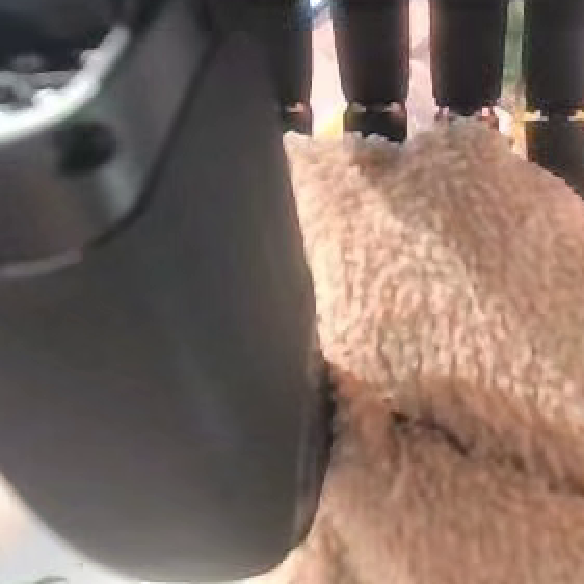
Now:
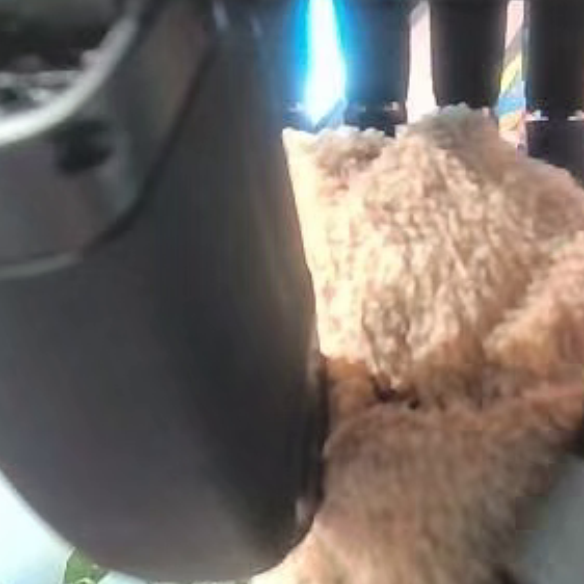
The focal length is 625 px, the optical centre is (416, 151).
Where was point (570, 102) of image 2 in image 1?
on the gripper
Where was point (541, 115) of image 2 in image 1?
on the gripper
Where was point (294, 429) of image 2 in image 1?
on the gripper
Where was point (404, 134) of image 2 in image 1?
moved
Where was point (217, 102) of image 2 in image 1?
on the gripper
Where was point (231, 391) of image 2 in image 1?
on the gripper
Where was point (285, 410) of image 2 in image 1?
on the gripper
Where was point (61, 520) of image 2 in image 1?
on the gripper
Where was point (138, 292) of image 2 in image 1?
on the gripper
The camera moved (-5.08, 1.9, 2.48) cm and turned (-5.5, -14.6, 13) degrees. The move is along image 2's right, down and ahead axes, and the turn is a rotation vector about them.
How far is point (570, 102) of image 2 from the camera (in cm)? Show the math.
In image 1: it moves with the camera, so can't triangulate
Estimated depth ≈ 13.6 cm
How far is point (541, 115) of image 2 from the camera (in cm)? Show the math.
In image 1: it moves with the camera, so can't triangulate
Estimated depth ≈ 13.6 cm
